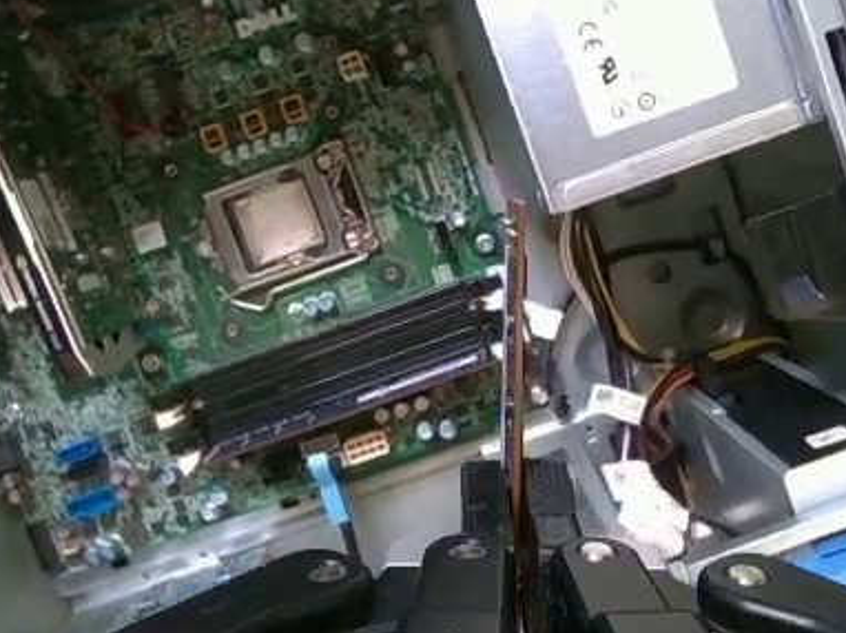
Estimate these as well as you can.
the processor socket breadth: 69 mm.
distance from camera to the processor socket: 380 mm.
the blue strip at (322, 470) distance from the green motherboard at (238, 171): 134 mm.
